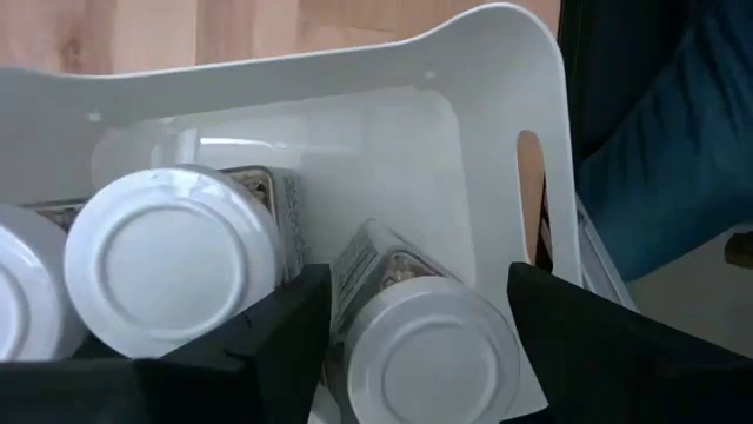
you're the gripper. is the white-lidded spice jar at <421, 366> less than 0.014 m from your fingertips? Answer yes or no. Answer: no
